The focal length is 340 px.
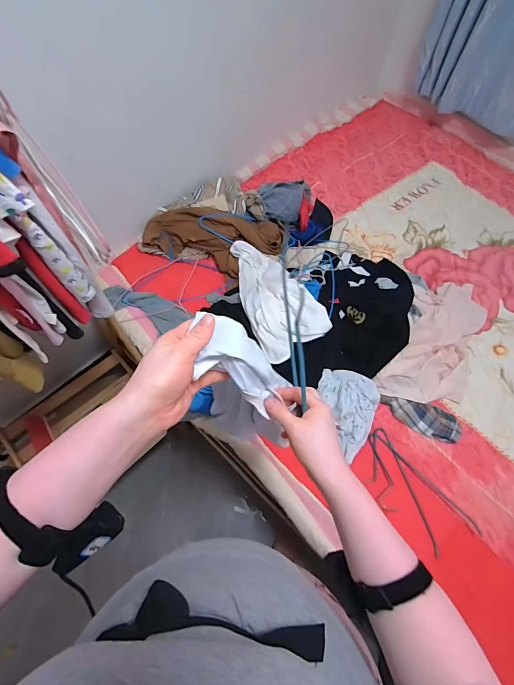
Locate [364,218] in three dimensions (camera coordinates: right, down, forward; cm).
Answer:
(44.1, -50.6, 140.8)

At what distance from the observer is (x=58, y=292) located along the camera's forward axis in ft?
2.01

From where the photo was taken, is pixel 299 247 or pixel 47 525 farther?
pixel 299 247

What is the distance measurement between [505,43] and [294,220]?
1006 millimetres

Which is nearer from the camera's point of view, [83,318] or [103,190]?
[83,318]

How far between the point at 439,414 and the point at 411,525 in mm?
330

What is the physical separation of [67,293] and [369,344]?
2.796 ft

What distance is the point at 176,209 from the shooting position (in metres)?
1.24

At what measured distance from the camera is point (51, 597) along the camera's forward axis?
3.963 feet

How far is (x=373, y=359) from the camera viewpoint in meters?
1.08

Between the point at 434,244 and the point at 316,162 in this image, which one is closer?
the point at 434,244

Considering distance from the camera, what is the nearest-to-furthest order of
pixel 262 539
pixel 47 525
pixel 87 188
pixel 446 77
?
pixel 47 525 < pixel 87 188 < pixel 262 539 < pixel 446 77

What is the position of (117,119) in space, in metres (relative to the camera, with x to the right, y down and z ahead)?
(-0.451, -0.723, 1.117)

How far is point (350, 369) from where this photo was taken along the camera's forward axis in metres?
1.08

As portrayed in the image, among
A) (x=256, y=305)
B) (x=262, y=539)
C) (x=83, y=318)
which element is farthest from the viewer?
(x=262, y=539)

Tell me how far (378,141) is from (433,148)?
0.26 meters

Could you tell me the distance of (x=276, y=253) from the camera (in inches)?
49.05

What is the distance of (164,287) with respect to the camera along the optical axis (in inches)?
47.51

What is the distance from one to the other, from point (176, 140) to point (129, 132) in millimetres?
189

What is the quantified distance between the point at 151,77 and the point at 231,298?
2.481 feet

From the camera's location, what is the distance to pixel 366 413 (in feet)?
3.30

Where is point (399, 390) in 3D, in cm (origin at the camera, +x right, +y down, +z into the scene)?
(44.6, 15.1, 107.8)

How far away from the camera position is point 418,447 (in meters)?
1.03
